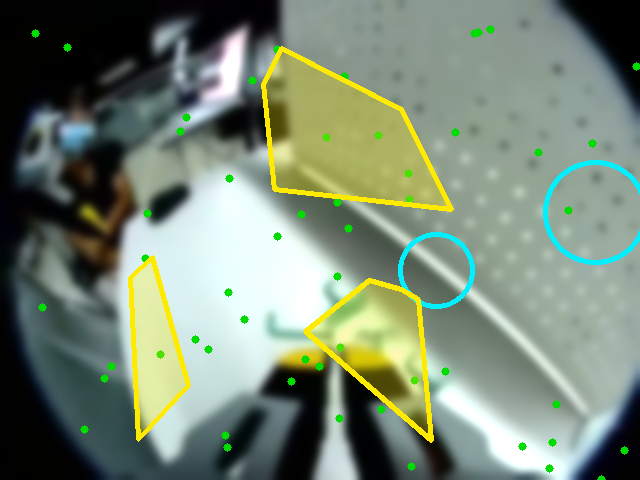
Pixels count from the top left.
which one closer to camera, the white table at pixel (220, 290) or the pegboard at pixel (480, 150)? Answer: Should be the pegboard.
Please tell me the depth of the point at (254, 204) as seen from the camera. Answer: Its depth is about 12.0 inches.
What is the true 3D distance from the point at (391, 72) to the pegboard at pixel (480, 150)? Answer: Just about 4.1 inches.
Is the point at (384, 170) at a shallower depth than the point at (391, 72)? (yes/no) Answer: No.
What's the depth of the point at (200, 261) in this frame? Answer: That's 9.1 inches.
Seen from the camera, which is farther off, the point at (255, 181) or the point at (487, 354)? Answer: The point at (255, 181), by depth.
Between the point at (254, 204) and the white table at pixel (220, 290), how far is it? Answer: The distance is about 5.9 inches.
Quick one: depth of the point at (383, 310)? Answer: Roughly 7.5 inches.
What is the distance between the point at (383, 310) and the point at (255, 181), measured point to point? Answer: Approximately 11.9 inches.
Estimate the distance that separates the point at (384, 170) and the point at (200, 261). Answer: About 9.7 inches, straight-line.
